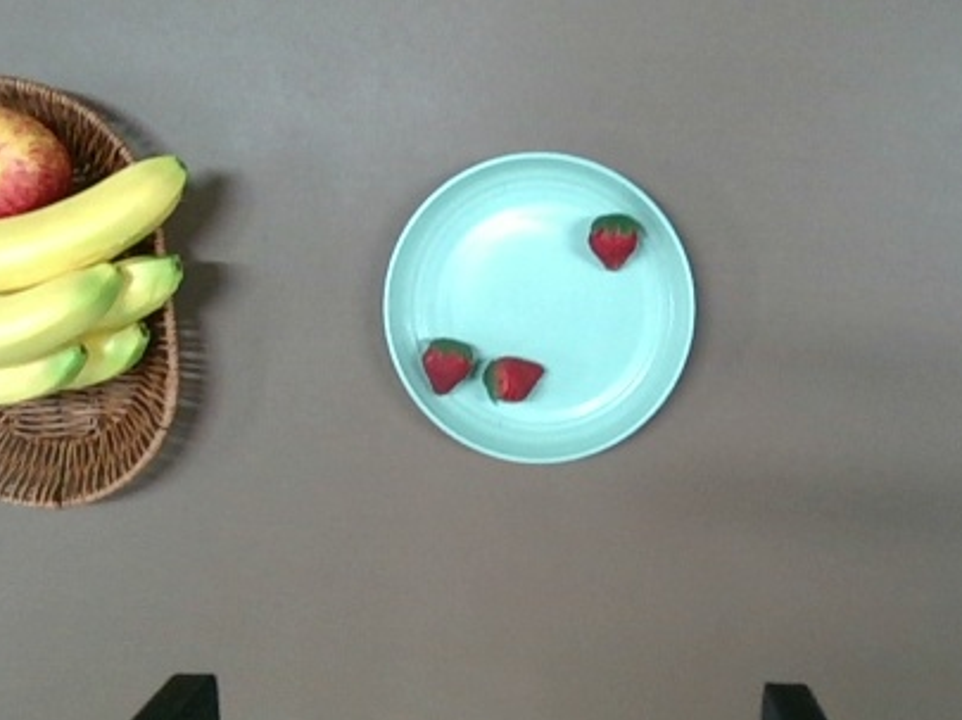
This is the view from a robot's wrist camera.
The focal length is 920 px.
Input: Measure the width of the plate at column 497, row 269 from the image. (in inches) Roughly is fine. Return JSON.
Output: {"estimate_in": 8}
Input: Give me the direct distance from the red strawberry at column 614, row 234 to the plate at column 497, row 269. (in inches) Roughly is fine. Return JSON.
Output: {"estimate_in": 3}
